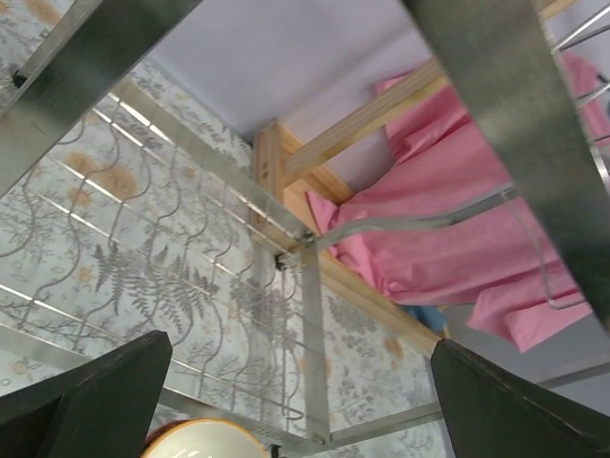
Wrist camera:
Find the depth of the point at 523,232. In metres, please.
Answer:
0.666 m
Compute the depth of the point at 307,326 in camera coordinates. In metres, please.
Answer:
0.539 m
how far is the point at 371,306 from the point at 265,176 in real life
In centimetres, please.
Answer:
31.9 cm
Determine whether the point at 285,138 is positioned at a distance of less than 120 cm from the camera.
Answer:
yep
